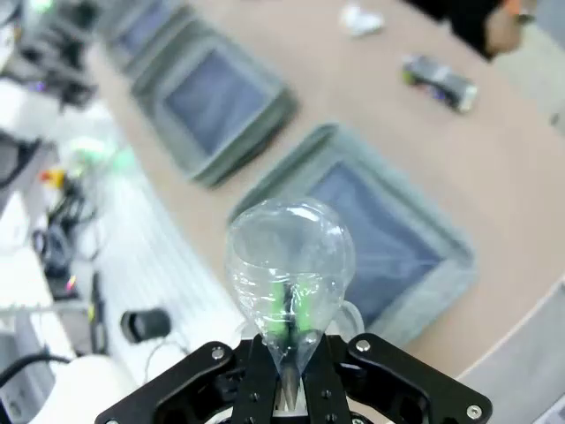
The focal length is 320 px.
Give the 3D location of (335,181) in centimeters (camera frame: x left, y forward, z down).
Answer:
(-8.1, 47.6, -5.5)

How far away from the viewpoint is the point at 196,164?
0.566 m

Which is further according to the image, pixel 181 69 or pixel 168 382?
pixel 181 69

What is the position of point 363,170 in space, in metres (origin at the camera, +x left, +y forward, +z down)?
(-0.119, 0.453, -0.070)

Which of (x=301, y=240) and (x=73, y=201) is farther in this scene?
(x=73, y=201)

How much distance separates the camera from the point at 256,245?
0.434ft

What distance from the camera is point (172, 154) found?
533 millimetres

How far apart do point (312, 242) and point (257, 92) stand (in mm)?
482

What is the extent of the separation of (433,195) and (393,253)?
0.340ft

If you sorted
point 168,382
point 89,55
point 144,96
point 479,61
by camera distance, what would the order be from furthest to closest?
point 89,55 > point 144,96 > point 479,61 > point 168,382

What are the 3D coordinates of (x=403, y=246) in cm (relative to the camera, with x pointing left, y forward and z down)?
(-17.3, 43.2, 4.0)

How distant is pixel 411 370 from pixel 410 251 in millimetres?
373

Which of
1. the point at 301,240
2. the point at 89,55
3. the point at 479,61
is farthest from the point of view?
the point at 89,55

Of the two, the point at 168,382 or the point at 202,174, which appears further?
the point at 202,174

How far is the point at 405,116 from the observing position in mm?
460

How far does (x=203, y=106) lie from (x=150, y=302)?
1.609ft

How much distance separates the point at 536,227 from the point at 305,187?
1.196ft

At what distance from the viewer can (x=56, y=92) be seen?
2099mm

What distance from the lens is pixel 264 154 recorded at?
1.740 feet

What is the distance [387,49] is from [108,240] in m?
0.836

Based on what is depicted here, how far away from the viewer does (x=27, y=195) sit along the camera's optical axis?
237.1 centimetres

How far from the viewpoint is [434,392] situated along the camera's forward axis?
0.074 m

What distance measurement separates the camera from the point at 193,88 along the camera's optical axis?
597mm
